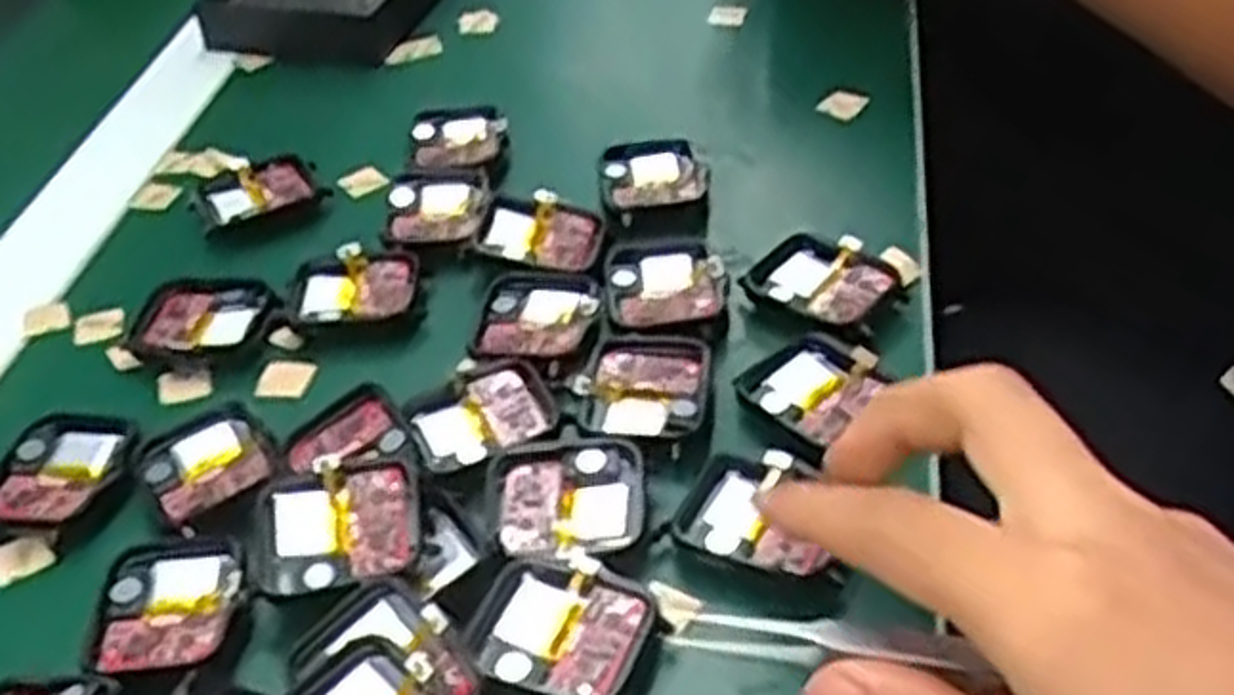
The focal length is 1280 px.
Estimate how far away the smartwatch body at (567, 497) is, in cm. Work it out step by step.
Edges: (486, 497), (646, 497)
Physical size ≈ 4.3 cm
Apparent size = 646 - 486 = 160 px
Distance from the camera = focal length × physical size / apparent size = 1280 × 4.3 / 160 = 34.4 cm
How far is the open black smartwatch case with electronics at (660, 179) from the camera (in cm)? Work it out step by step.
Edges: (601, 182), (709, 169)
Physical size ≈ 4.0 cm
Apparent size = √((709 - 601)² + (182 - 169)²) = 109 px
Distance from the camera = focal length × physical size / apparent size = 1280 × 4.0 / 109 = 47.0 cm
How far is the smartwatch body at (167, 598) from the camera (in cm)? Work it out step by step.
Edges: (98, 606), (238, 606)
Physical size ≈ 3.6 cm
Apparent size = 238 - 98 = 140 px
Distance from the camera = focal length × physical size / apparent size = 1280 × 3.6 / 140 = 32.9 cm
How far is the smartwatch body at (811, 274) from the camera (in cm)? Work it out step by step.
Edges: (739, 279), (904, 289)
Physical size ≈ 5.3 cm
Apparent size = √((904 - 739)² + (289 - 279)²) = 165 px
Distance from the camera = focal length × physical size / apparent size = 1280 × 5.3 / 165 = 41.1 cm
